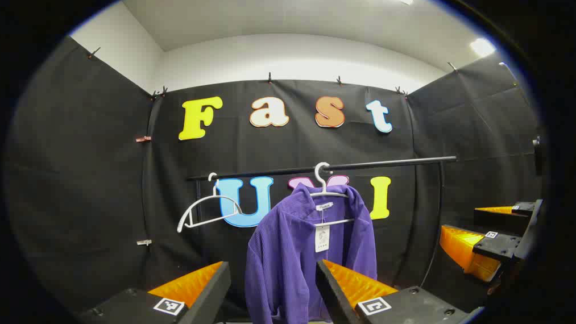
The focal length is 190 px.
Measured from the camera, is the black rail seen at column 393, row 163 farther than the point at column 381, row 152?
no

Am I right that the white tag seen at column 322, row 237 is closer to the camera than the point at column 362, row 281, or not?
no

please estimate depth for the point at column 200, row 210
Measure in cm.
around 91.2 centimetres

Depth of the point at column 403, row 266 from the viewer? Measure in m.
around 0.988 metres

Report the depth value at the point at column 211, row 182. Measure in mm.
around 950 millimetres

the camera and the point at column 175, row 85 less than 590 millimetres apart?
no

